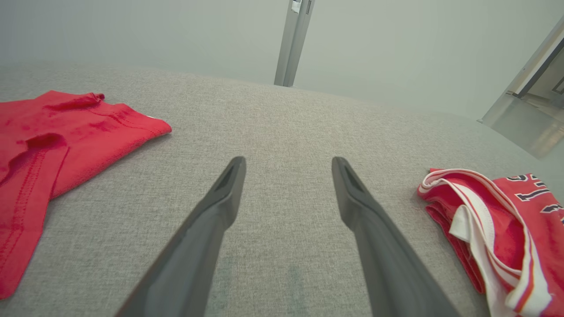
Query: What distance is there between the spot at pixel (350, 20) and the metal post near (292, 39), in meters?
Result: Just about 0.188 meters.
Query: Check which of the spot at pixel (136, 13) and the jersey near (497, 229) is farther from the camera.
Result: Looks like the spot at pixel (136, 13).
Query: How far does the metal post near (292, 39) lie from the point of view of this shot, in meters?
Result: The depth is 0.669 meters.
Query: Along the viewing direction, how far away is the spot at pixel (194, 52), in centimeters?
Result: 63.2 centimeters from the camera.
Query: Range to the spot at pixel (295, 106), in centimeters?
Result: 34.1 centimeters from the camera.
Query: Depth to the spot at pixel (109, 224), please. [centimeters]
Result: Maybe 14.6 centimeters.
